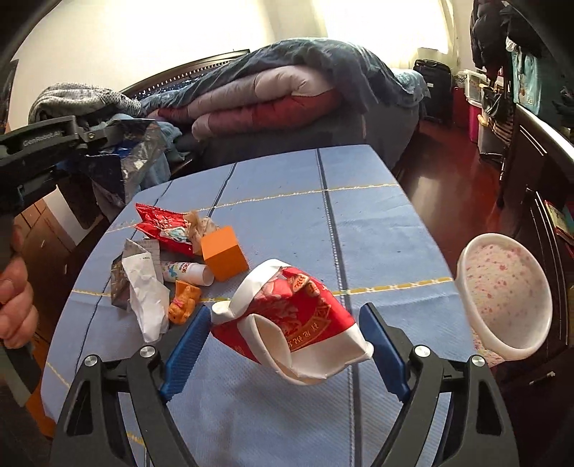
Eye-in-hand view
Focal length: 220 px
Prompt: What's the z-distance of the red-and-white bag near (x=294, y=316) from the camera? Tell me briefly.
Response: In this image, the depth of the red-and-white bag near (x=294, y=316) is roughly 9.6 centimeters.

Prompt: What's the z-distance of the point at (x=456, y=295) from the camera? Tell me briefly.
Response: In this image, the depth of the point at (x=456, y=295) is roughly 14.3 centimeters.

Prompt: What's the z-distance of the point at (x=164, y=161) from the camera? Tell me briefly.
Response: In this image, the depth of the point at (x=164, y=161) is roughly 63.2 centimeters.

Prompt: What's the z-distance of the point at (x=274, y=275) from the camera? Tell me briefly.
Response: In this image, the depth of the point at (x=274, y=275) is roughly 10.1 centimeters.

